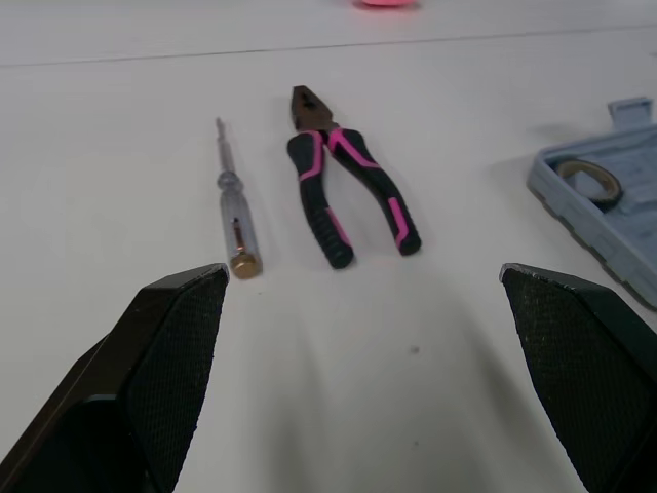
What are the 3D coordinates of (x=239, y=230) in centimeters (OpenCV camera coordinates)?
(-4.5, -0.7, 20.3)

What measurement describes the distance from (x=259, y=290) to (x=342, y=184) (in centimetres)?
8.7

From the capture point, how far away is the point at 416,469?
149 millimetres

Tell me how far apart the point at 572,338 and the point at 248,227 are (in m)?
0.16

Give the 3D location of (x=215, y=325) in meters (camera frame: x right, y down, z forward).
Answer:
(-0.026, 0.018, 0.093)

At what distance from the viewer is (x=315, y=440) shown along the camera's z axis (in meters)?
0.15

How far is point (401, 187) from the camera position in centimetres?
24.6

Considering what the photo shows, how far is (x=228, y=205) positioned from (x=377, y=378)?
0.12m

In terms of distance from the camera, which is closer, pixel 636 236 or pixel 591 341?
pixel 591 341

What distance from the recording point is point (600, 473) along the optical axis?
0.07m

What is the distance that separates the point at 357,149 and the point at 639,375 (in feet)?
0.67

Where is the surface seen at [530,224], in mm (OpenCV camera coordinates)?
(117, -12, 235)

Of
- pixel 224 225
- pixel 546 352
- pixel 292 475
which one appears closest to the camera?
pixel 546 352

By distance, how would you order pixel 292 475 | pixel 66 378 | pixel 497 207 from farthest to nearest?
pixel 497 207 > pixel 292 475 > pixel 66 378

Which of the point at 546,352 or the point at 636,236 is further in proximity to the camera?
the point at 636,236

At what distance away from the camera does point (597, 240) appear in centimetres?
22.0

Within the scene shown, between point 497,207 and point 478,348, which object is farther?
point 497,207

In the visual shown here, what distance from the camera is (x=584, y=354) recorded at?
0.233ft

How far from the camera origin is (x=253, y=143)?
258 millimetres

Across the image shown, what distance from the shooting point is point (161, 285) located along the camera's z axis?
0.08 meters

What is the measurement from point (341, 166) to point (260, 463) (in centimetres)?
17.0

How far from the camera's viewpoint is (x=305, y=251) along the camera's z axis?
20.7 cm

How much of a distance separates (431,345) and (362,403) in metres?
0.04
